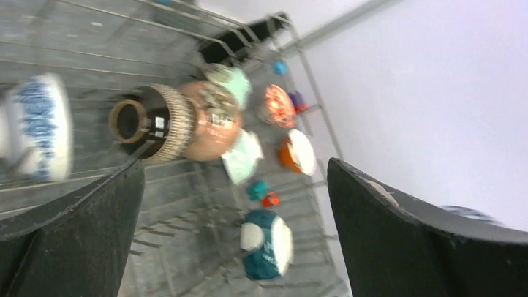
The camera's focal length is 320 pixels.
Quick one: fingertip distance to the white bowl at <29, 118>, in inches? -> 9.1
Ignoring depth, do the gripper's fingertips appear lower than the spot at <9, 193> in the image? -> no
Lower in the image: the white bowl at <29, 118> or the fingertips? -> the fingertips
